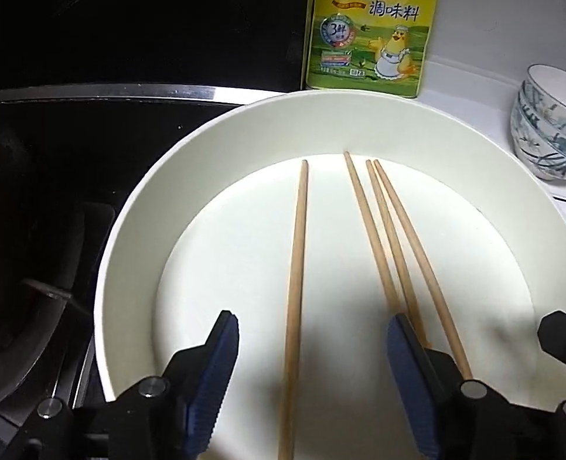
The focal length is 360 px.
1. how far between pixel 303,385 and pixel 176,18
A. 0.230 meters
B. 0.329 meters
B. 0.329 meters
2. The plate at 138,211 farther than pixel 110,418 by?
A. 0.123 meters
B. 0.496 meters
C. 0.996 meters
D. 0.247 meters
A. 0.123 meters
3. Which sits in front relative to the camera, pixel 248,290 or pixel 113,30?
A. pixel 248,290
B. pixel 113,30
A. pixel 248,290
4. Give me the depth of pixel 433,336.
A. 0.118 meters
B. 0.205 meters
B. 0.205 meters
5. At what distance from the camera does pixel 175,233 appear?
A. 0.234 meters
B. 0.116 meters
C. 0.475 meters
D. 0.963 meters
A. 0.234 meters
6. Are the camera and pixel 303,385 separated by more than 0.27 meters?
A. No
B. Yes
A. No
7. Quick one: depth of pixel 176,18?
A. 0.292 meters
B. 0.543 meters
A. 0.292 meters
